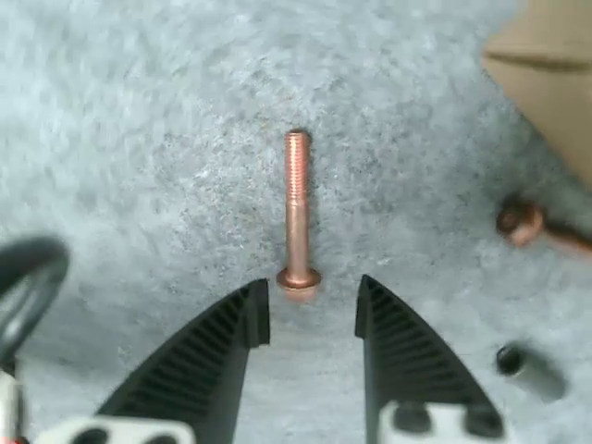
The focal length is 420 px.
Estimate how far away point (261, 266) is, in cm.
19.8
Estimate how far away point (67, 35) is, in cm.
15.3
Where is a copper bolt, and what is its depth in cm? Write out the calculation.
Position in the image: (296, 211)
Endpoints: (298, 129), (298, 300)
Span in the image = 300 - 129 = 171 px
Actual span ≈ 7.8 cm
Distance = focal length * actual span / span in the image = 420 * 7.8 / 171 = 19.2 cm
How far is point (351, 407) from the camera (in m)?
0.240
